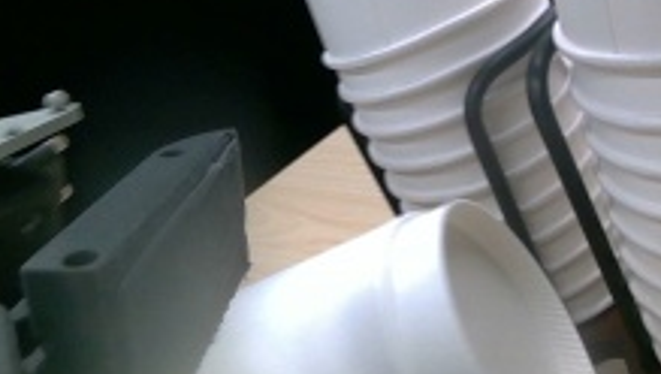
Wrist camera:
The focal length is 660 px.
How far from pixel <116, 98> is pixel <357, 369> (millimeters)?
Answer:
1263 mm
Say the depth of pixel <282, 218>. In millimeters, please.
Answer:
520 mm
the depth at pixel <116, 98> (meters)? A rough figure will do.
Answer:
1.29 m
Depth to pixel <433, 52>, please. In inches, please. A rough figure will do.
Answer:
8 in
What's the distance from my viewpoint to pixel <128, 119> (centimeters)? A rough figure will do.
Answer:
130 cm
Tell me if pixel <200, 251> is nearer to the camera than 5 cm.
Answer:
no
